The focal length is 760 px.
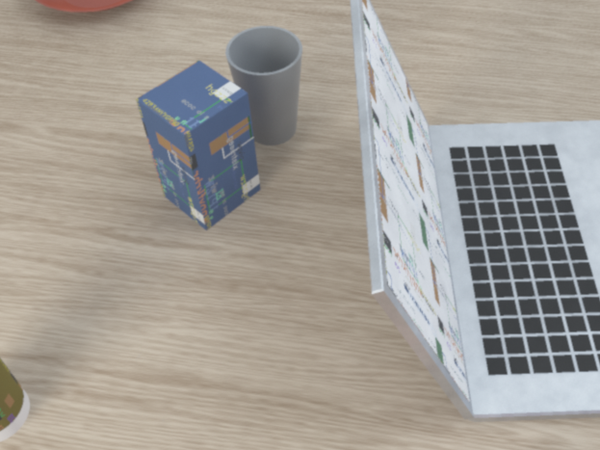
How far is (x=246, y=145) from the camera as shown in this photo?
71.9cm

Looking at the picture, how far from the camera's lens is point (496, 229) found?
0.717m

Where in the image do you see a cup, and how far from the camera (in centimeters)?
(269, 88), 74.3 centimeters

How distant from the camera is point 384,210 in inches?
20.28

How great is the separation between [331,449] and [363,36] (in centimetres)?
33.4

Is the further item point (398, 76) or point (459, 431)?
point (398, 76)

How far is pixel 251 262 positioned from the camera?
723mm

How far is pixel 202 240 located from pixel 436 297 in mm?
253

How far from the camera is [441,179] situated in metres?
0.761

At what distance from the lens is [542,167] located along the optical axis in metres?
0.764

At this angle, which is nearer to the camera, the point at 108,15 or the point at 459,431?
the point at 459,431

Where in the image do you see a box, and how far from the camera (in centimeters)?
(201, 143), 66.9 centimeters

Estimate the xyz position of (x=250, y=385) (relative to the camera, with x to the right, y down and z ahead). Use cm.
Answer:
(-4.1, 13.6, 64.3)

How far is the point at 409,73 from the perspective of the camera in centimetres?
88.1

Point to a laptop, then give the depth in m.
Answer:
[529,259], 0.695 m

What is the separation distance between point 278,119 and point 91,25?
326 mm

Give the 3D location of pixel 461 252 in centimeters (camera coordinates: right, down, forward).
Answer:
(15.1, 2.6, 70.3)

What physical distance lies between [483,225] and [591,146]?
0.164m

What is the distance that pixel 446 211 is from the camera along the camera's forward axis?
735mm

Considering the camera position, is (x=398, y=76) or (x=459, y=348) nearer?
(x=459, y=348)
